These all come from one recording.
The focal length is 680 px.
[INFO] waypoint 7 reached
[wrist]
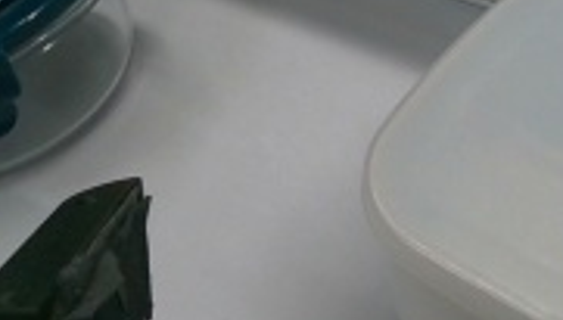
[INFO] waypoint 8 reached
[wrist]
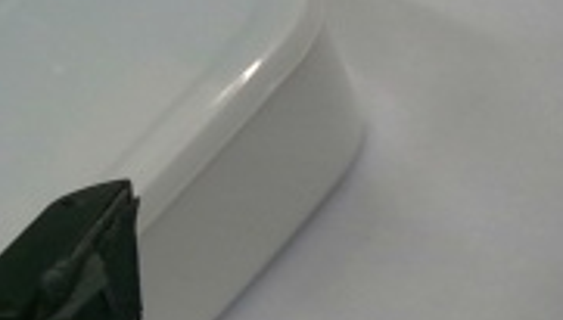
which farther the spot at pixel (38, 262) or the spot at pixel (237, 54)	The spot at pixel (237, 54).
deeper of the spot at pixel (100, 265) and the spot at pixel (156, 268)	The spot at pixel (156, 268).
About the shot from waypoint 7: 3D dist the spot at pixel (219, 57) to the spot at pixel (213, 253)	0.103m.
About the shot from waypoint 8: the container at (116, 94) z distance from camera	0.168m.
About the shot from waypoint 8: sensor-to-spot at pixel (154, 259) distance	0.167m.
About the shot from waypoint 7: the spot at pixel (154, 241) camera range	0.244m.
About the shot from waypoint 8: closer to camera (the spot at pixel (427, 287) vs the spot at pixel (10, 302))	The spot at pixel (10, 302).
